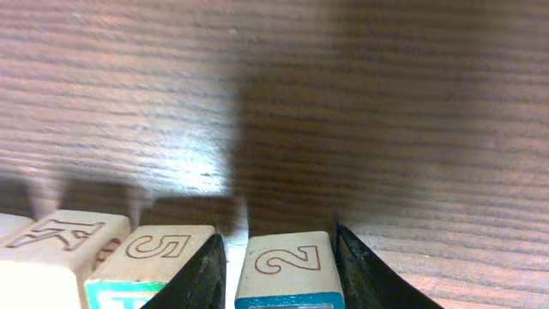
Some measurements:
What's the fingertip-to-target distance if the target is the block @ (x=288, y=275)? -> Measured at the fingertips, my distance to the block @ (x=288, y=275) is 0.015 m.
